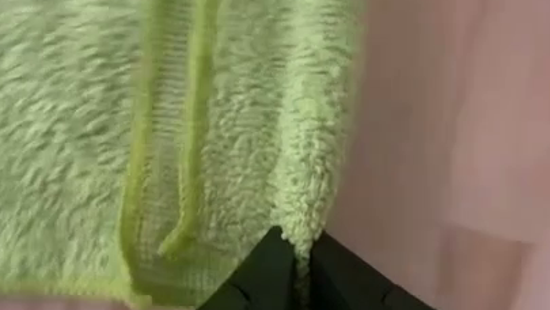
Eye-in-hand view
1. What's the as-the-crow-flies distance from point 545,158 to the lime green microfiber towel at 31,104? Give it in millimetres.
154 mm
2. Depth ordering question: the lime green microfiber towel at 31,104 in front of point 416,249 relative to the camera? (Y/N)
Y
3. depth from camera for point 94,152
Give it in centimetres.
11 cm
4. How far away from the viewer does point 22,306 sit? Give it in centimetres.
11 cm
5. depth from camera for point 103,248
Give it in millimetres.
112 mm
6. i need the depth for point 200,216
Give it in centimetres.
11 cm
